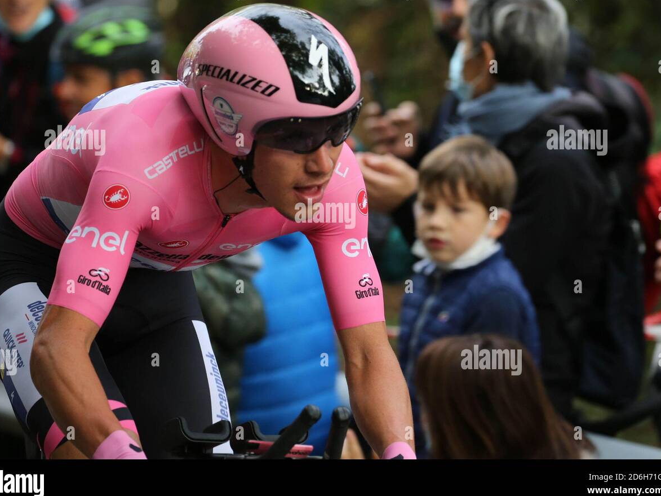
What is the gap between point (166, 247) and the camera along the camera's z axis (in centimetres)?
714

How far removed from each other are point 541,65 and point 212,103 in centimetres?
495

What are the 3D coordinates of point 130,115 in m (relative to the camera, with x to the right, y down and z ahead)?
(-0.61, -0.40, 6.75)

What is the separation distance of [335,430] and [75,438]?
0.72 m

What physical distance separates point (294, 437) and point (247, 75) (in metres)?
1.12

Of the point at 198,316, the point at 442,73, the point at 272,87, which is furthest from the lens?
the point at 442,73

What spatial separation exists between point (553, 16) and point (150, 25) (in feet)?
9.38

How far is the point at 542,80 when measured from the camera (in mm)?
11304

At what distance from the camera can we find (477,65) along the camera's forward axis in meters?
11.6

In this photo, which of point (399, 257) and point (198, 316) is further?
point (399, 257)

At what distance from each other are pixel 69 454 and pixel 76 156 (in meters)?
0.94

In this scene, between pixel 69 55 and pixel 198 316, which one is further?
pixel 69 55

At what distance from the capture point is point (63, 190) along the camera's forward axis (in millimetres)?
7236

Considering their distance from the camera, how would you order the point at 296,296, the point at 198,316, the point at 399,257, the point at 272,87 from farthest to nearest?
the point at 399,257
the point at 296,296
the point at 198,316
the point at 272,87

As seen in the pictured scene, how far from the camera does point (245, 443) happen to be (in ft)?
20.6

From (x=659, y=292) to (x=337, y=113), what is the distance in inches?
295

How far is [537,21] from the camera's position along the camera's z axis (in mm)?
11210

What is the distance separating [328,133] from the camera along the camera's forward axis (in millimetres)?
6343

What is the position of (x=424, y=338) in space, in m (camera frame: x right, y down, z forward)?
(0.44, 0.42, 10.32)

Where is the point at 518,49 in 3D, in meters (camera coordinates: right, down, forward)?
(0.95, -1.00, 11.25)

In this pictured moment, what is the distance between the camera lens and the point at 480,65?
37.8 ft

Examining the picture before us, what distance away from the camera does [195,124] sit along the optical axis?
691cm

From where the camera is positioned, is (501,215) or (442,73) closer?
(501,215)
